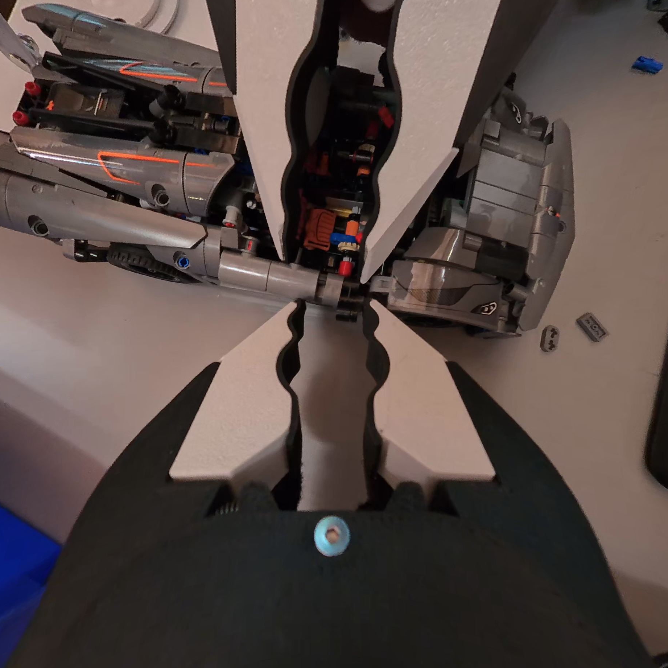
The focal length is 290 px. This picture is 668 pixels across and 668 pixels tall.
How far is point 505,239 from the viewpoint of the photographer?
134 mm

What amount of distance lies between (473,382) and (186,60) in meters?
0.19

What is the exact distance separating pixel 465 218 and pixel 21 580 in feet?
0.92

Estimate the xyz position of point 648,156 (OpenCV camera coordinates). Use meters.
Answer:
(0.200, -0.113, 0.184)

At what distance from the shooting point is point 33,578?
162 millimetres

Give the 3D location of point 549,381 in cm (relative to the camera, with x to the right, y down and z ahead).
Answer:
(12.9, 2.8, 17.5)

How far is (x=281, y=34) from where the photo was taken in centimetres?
8.5

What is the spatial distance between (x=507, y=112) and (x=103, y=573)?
21.4 cm

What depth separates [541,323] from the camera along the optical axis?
17.8 centimetres

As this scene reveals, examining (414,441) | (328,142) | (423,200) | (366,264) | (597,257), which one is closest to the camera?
(414,441)

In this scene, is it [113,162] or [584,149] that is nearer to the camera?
[113,162]

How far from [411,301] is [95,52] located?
7.46 inches

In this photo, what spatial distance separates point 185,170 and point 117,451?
17.1cm

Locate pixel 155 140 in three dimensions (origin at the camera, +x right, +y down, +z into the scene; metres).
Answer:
(-0.077, -0.084, 0.126)

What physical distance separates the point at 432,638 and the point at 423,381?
55 millimetres

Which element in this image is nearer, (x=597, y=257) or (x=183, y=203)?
(x=183, y=203)

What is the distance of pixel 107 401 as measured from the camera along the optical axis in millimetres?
188

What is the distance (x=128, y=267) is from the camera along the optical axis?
16.9 centimetres

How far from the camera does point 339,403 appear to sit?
18.0 centimetres

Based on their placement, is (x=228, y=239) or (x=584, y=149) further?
(x=584, y=149)

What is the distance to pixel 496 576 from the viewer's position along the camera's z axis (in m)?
0.04

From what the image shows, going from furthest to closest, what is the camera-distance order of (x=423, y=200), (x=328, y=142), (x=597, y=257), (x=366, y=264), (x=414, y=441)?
(x=597, y=257) > (x=328, y=142) > (x=366, y=264) > (x=423, y=200) > (x=414, y=441)

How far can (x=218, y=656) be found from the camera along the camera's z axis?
38mm
